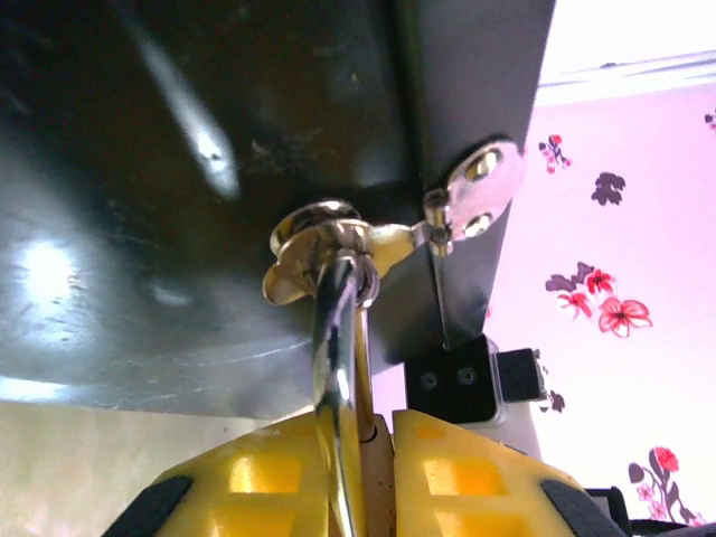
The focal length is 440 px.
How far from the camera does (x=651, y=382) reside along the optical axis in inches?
23.14

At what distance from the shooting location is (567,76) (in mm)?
700

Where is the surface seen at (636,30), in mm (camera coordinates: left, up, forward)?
(-393, 336, 616)

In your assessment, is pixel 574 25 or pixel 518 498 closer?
pixel 518 498

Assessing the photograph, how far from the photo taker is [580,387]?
1.978ft

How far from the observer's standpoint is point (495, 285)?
26.26 inches

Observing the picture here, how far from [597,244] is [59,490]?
694mm

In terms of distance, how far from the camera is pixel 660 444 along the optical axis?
1.853ft

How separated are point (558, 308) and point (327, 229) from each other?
647 millimetres

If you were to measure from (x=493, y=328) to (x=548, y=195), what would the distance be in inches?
9.11

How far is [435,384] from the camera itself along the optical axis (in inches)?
7.96

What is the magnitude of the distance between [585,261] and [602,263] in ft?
0.08

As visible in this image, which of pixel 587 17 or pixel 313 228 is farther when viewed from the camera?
pixel 587 17

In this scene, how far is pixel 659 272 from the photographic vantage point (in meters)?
0.63

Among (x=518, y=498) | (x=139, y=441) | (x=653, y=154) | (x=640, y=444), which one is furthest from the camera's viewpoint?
(x=653, y=154)

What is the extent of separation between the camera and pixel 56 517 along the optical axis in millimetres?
146

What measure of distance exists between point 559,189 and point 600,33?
22.5cm

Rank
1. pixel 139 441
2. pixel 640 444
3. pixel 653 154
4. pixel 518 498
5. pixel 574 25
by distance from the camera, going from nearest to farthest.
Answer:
pixel 518 498 → pixel 139 441 → pixel 640 444 → pixel 574 25 → pixel 653 154

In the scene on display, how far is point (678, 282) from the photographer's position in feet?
2.03

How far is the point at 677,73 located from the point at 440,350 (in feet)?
2.44

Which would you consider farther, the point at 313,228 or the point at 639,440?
the point at 639,440

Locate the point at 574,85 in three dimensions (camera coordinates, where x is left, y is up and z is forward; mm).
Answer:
(-349, 295, 703)

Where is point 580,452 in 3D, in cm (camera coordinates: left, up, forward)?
(-29.5, -24.5, 57.9)
